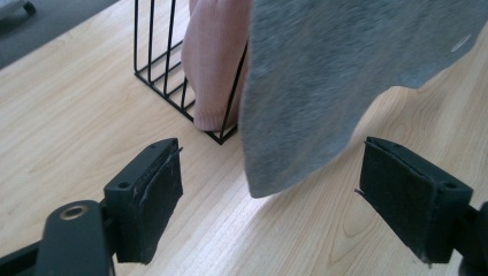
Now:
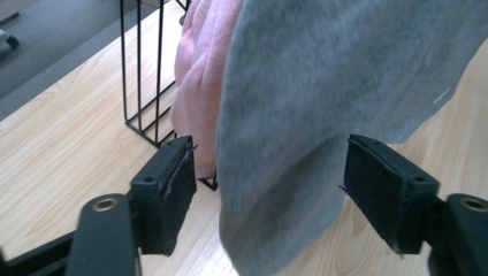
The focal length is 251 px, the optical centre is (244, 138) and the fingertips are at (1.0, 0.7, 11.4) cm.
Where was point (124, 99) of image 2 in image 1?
[135, 52]
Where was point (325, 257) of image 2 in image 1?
[332, 216]
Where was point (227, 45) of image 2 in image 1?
out of view
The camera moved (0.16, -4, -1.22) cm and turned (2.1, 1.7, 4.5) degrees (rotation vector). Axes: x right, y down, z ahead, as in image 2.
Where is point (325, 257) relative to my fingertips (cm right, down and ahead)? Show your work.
Match in image 1: (332, 216)
Lens distortion: small
Without the rotation = (332, 216) rotated by (-2.1, -1.7, -4.5) degrees = (331, 218)
Parallax in y = 218 - 257 = -39 px
Pixels from centre = 218 - 138 = 80 px
Depth = (focal length · move down - pixels from centre · move ahead) / parallax = (251 · (-4) - 80 · (-1.22)) / (-39) = (-1004 - (-97.6)) / (-39) = -906.4 / (-39) = 23.2 cm
Right of the camera ≈ 7.5 cm
Down from the camera ≈ 11.1 cm
Offset = (right, down, depth) - fingertips = (7.5, 11.1, 23.2) - (1.0, 0.7, 11.4) = (6.5, 10.4, 11.8) cm
Would the fingertips close on that exact spot? no
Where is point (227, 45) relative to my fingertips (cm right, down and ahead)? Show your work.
Match in image 1: out of view, so can't triangulate
Estimated depth ≈ 15.5 cm
Right of the camera = (x - centre x) · depth / focal length = (227 - 244) · 15.5 / 251 = -1.0 cm
Down from the camera = (y - centre y) · depth / focal length = (45 - 138) · 15.5 / 251 = -5.7 cm
Offset = (right, down, depth) - fingertips = (-1.0, -5.7, 15.5) - (1.0, 0.7, 11.4) = (-2.0, -6.4, 4.1) cm
Would the fingertips close on that exact spot? no
